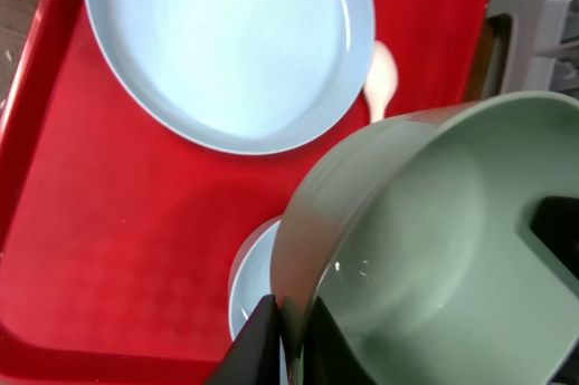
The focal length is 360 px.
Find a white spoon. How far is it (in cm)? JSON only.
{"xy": [380, 83], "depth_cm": 28.2}
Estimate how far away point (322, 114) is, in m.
0.259
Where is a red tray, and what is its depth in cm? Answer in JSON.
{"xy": [117, 212], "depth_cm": 22.0}
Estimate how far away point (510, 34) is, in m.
0.320
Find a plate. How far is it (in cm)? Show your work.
Position in the image: (239, 57)
Endpoints: (112, 69), (367, 69)
Size in pixels = 367 - 112 = 255 px
Physical size ~ 16.8 cm
Depth = focal length * physical size / size in pixels = 360 * 16.8 / 255 = 23.7 cm
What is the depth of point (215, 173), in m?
0.243
